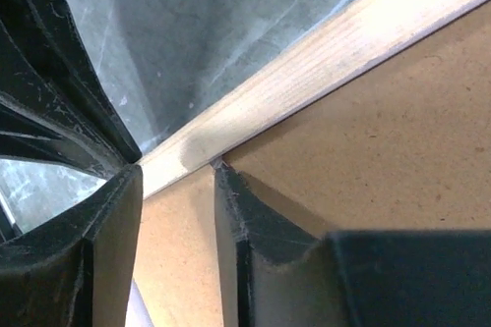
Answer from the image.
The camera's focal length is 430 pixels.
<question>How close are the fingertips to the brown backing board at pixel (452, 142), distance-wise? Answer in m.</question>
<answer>0.083m</answer>
